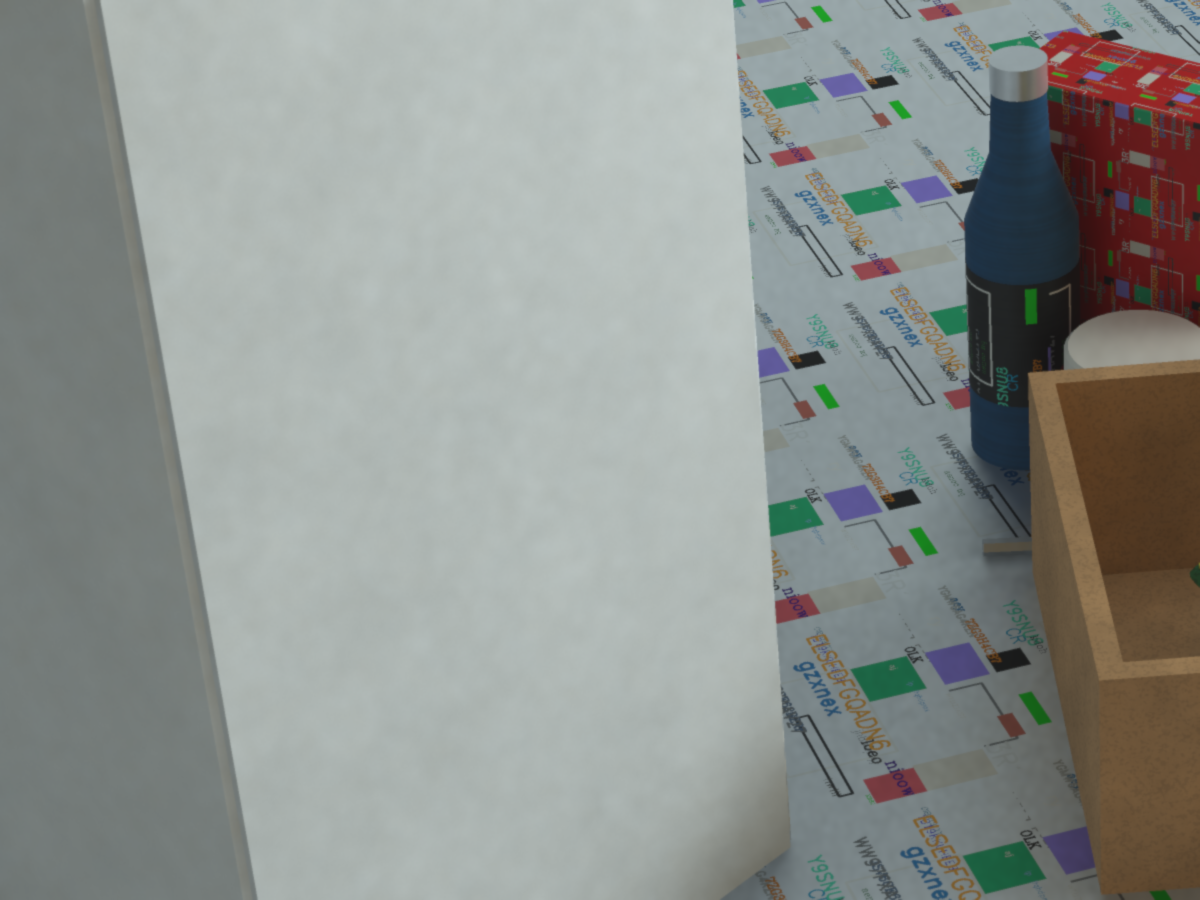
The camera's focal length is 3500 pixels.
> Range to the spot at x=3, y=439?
1.35 meters, roughly.
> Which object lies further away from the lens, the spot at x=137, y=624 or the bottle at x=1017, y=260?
The bottle at x=1017, y=260 is farther.
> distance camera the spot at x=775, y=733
About 1.59 meters from the camera.
